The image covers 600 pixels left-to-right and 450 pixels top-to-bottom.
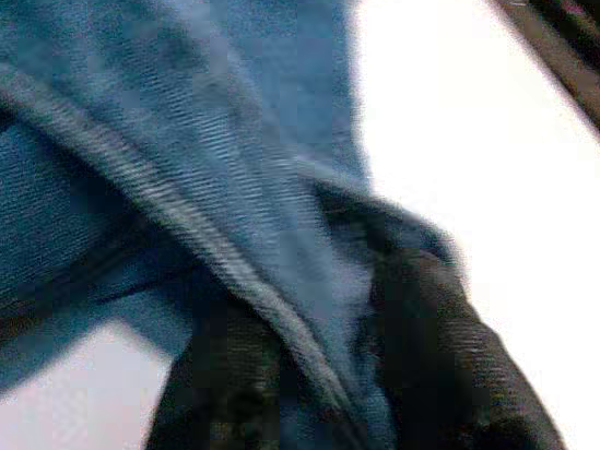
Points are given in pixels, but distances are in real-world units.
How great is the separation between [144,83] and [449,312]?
0.192 ft

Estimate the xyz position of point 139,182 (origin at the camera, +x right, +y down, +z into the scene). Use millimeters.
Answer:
(-24, -6, 65)

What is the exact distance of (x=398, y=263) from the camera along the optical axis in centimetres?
7.4

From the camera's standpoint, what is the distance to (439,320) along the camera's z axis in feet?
0.214

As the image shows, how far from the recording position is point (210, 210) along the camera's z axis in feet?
0.216

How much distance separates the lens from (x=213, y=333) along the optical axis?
0.208ft

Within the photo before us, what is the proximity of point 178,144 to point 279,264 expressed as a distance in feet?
0.079

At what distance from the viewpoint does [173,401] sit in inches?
2.40

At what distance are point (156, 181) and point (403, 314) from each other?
0.141 ft

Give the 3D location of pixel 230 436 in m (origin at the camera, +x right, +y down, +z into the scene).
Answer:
(-0.009, 0.028, 0.058)

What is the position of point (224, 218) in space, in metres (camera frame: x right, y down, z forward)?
(-0.011, -0.001, 0.066)

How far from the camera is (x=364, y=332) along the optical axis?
0.266 feet

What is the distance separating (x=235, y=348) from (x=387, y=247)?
0.197 feet

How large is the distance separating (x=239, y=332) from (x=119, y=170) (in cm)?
3.0

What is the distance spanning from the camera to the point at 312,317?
0.233 feet

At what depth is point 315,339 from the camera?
0.233 ft

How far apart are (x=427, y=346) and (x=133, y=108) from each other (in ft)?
0.185

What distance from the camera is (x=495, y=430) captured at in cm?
5.3
